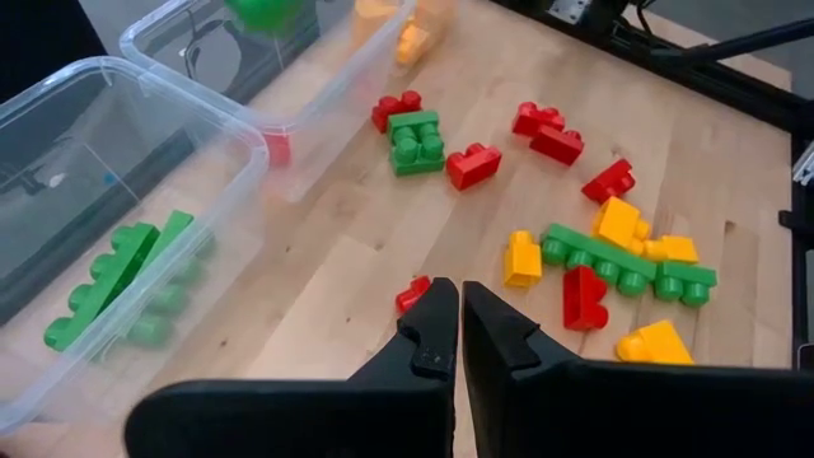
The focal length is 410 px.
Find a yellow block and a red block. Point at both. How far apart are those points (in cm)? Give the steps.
Yellow block: at (651, 345), depth ≈ 40.4 cm
Red block: at (583, 285), depth ≈ 43.0 cm
Difference across the image ≈ 8.0 cm
Depth difference = 43.0 − 40.4 = 2.6 cm
Total distance = √(difference across the image² + depth difference²) = √(8.0² + 2.6²) = 8.4 cm
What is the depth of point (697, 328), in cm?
45.5
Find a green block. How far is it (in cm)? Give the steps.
Position in the image: (626, 271)
Opposite edges: (541, 238), (649, 283)
Apparent size = √((649 − 541)² + (283 − 238)²) = 117 px
Real size ≈ 12.5 cm
Distance from the camera = focal length × real size ÷ apparent size = 410 × 12.5 ÷ 117 = 43.8 cm
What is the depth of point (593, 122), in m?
0.599
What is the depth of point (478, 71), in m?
0.621
